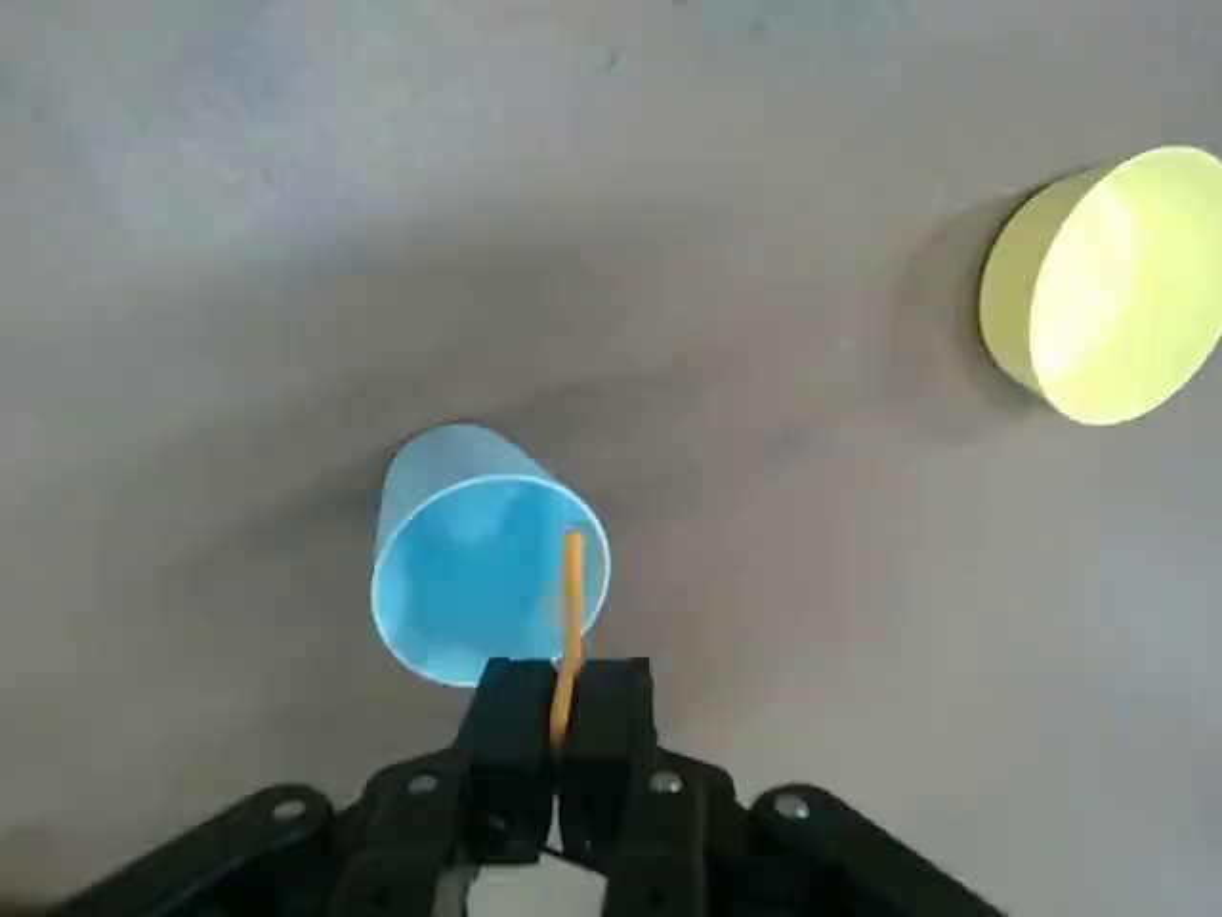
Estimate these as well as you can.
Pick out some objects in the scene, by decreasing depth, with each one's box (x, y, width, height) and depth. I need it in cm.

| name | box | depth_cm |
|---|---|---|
| yellow cup | [980, 147, 242, 277] | 36.6 |
| blue cup | [370, 424, 241, 262] | 29.7 |

